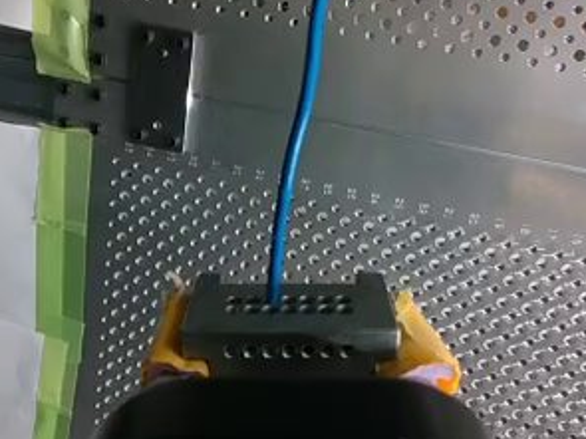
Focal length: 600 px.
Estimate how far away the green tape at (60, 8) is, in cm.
51.1
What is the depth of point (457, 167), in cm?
47.5
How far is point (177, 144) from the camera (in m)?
0.51
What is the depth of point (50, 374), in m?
0.62
